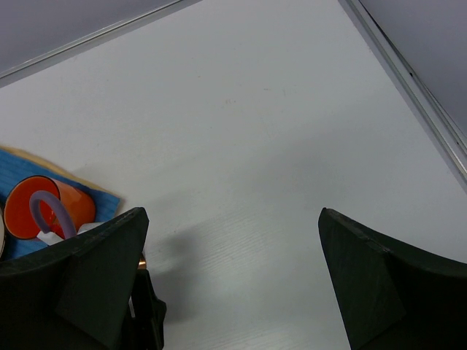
the orange cup seen at (76, 202) left/right of gripper ... left
TCP approach offset of the orange cup seen at (76, 202) (centimeters) ... 15.3
